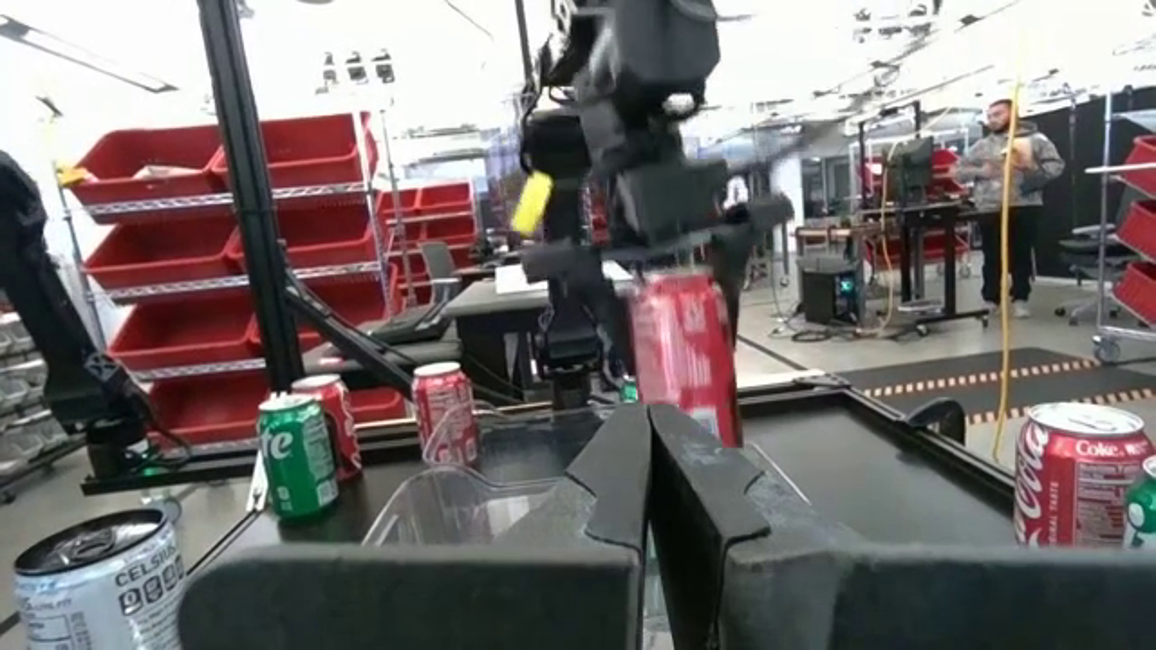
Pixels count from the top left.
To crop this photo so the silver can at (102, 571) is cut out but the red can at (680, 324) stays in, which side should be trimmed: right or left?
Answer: left
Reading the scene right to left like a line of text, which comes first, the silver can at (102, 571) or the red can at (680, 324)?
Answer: the red can
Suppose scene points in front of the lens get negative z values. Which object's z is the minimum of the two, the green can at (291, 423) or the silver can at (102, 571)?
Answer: the green can
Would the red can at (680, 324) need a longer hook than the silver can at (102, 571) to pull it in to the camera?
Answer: yes
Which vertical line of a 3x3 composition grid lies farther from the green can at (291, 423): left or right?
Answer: right
